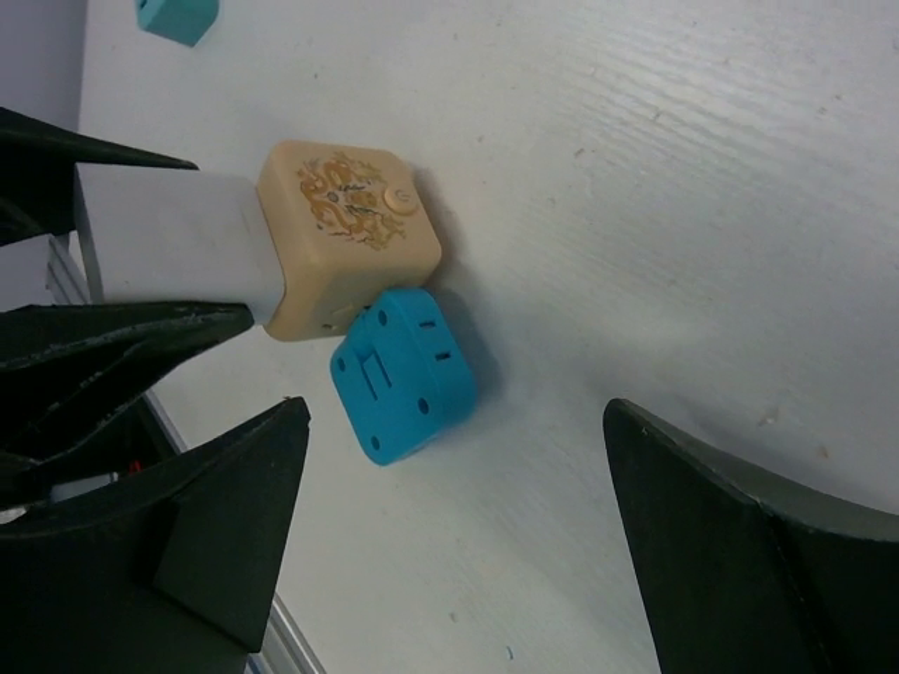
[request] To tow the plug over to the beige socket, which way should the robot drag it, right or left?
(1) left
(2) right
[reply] (2) right
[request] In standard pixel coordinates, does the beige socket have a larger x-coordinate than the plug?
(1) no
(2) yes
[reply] (2) yes
